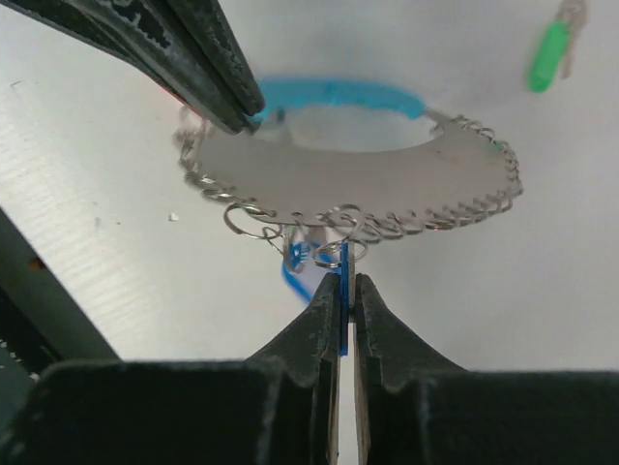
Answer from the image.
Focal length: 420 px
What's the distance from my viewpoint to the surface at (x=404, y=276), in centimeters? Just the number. 30.2
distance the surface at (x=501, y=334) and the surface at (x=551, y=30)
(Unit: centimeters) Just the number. 24.0
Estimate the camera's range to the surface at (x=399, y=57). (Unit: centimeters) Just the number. 25.5
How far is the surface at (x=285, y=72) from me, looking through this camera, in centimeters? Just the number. 24.2
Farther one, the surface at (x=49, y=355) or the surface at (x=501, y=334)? surface at (x=501, y=334)
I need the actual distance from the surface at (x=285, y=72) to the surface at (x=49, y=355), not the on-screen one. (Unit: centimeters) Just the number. 22.2
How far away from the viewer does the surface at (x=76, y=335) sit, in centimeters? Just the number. 27.2
